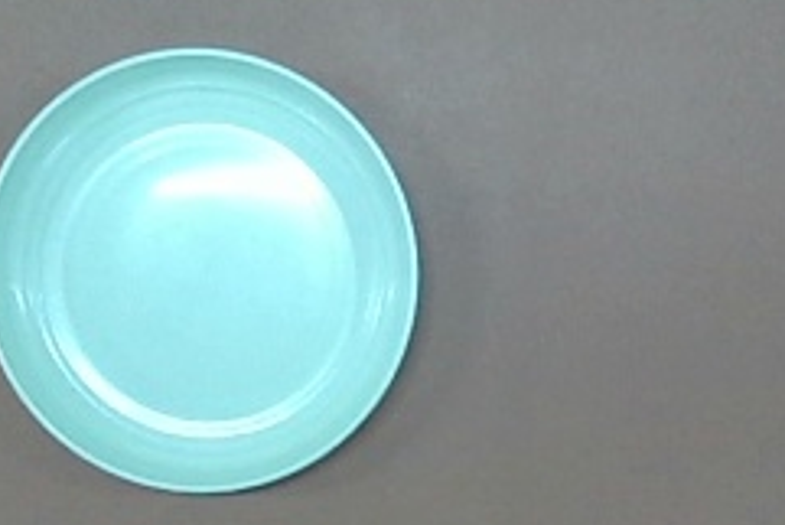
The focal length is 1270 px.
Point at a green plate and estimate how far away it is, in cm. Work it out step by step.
Position in the image: (197, 255)
Edge pixels: (197, 50), (197, 490)
Size in the image = 490 - 50 = 440 px
True size ≈ 19.7 cm
Distance = focal length * true size / size in the image = 1270 * 19.7 / 440 = 56.9 cm
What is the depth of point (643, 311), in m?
0.59
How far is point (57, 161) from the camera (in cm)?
56.7
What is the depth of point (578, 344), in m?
0.59
